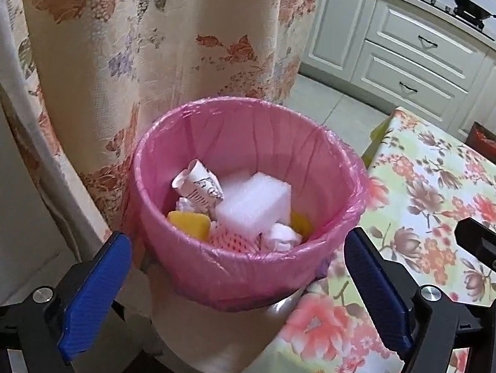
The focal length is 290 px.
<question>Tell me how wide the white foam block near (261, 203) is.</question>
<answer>0.060 m</answer>
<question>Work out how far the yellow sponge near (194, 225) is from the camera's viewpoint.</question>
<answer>0.340 m</answer>
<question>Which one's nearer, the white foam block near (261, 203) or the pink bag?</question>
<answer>The white foam block</answer>
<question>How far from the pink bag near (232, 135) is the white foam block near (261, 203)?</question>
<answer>0.129 m</answer>
